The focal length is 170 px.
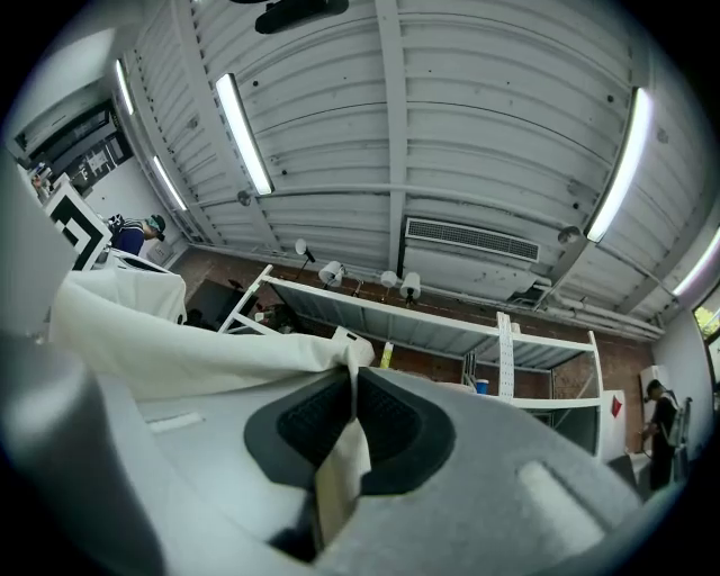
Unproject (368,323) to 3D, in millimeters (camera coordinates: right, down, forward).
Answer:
(106, 334, 1402)

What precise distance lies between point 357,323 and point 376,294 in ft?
1.919

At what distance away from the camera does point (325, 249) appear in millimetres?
2425

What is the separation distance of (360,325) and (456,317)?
102.1cm

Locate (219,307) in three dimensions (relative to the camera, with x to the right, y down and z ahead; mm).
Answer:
(-1448, 257, 1523)

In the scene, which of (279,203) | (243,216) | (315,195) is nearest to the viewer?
(315,195)

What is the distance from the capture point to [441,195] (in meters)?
1.152

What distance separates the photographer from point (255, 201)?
81.42 inches

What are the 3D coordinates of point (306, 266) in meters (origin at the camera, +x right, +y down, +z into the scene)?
(-0.688, -0.246, 2.316)

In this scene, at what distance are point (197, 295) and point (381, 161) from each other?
2579 mm

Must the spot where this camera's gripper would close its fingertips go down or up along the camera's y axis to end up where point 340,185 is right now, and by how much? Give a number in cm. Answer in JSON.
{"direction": "up", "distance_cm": 90.8}

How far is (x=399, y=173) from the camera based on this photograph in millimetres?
1154

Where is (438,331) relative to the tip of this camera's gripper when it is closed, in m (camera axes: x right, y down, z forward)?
(0.589, 0.284, 1.002)

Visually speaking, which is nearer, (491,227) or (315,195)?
(491,227)

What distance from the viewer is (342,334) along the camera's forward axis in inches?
39.71

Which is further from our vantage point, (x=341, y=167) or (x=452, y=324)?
(x=341, y=167)

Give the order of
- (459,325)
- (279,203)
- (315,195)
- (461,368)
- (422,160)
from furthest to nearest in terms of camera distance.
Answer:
(279,203), (315,195), (461,368), (422,160), (459,325)

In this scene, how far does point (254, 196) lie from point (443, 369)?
302.4 centimetres

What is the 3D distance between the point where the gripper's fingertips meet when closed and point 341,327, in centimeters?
96.6

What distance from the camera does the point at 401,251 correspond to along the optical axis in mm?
1756

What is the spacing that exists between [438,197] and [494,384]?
5.766 feet

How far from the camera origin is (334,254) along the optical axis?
245.0cm

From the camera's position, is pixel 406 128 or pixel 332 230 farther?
pixel 332 230

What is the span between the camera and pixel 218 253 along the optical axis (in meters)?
3.053

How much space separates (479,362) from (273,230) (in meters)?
3.133

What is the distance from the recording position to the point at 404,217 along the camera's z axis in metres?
1.591

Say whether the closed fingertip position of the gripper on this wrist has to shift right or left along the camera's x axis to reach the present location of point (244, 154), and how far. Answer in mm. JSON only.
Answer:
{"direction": "left", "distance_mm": 983}
